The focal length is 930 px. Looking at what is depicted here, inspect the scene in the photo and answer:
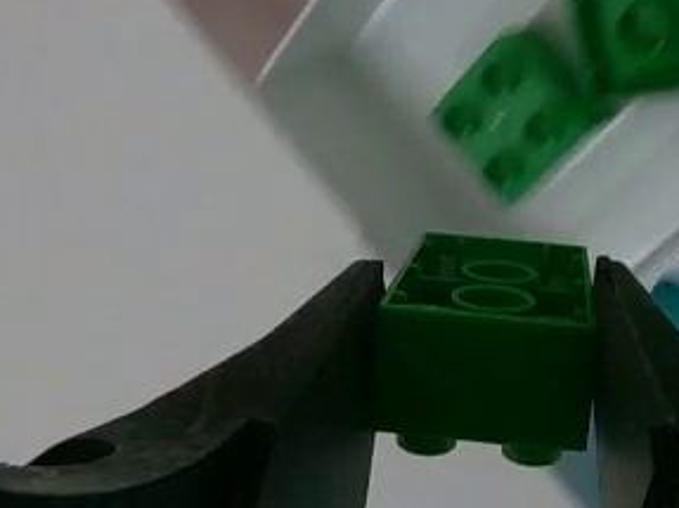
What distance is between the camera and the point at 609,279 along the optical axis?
0.131 meters

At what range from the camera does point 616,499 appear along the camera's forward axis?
3.94 inches

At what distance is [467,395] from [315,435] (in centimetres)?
3.4

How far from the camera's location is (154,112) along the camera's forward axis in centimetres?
32.8

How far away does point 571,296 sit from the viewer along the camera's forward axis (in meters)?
0.136

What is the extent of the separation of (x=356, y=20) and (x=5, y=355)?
261mm

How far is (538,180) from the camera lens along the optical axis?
0.722 ft

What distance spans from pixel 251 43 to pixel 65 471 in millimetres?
196

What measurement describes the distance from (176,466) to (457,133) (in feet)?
0.526

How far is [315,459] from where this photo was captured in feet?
0.335

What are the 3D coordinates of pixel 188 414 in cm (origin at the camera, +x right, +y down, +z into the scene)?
(-1.3, 1.5, 9.1)

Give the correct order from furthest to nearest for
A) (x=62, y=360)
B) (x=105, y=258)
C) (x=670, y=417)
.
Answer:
1. (x=62, y=360)
2. (x=105, y=258)
3. (x=670, y=417)

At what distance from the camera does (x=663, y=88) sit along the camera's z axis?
196mm

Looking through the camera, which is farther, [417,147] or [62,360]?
[62,360]

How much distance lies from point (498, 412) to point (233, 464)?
5.9 centimetres

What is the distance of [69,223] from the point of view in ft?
1.243

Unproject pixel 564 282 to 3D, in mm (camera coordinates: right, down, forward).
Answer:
(35, 5, 143)

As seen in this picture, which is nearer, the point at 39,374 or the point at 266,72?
the point at 266,72

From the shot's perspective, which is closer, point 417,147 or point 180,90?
point 417,147

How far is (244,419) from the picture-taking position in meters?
0.089

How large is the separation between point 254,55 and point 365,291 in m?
0.137

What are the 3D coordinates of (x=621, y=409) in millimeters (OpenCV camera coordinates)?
(30, 17, 98)

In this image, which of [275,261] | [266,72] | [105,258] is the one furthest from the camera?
[105,258]
